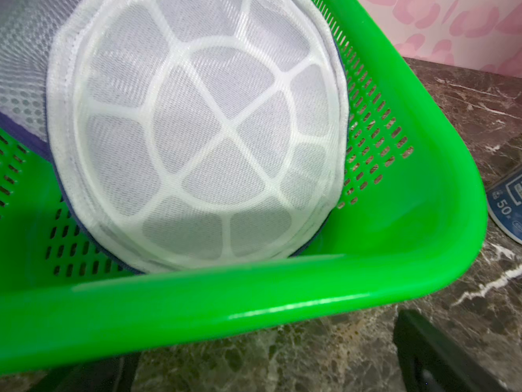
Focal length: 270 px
<question>Could you work out how far sideways the hand must move to line up with the green basket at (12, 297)? Use cm. Count right as positive.</question>
<answer>-6.3</answer>
<question>In its own camera frame, must the tool tip rise or drop to point straight at the green basket?</question>
<answer>up</answer>
<question>In this picture, how far from the camera is the green basket? Use cm.</question>
<answer>6.5</answer>
